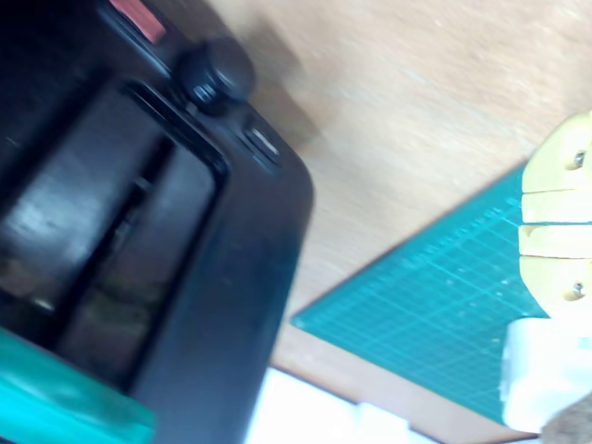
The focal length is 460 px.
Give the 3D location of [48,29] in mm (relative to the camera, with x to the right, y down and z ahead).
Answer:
(-99, -77, 183)

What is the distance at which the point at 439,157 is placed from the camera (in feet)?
1.04

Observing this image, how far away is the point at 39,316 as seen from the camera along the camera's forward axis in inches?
5.86

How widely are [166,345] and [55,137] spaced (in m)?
0.09

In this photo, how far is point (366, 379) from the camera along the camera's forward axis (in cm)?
62.0

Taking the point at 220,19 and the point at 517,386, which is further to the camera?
the point at 517,386

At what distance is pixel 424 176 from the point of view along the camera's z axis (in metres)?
0.33

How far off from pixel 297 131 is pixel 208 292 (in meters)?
0.16

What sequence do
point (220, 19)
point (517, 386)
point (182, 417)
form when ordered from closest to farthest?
point (182, 417)
point (220, 19)
point (517, 386)

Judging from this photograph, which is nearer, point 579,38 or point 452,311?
point 579,38

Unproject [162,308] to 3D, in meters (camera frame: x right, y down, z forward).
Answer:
(-0.054, 0.035, 0.186)

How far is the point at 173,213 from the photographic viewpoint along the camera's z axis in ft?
0.67

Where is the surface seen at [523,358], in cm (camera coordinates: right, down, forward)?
(19.0, 11.5, 40.6)

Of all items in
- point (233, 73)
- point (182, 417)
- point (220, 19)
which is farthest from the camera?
point (220, 19)

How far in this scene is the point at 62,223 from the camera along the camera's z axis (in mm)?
164

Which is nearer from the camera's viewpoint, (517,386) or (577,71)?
(577,71)

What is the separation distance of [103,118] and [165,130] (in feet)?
0.10

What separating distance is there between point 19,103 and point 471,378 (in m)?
0.53

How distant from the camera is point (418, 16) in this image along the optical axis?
25.0 cm

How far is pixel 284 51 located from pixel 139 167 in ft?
0.42

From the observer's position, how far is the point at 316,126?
0.32 meters

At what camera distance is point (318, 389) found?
66.8 cm

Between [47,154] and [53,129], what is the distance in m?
0.01
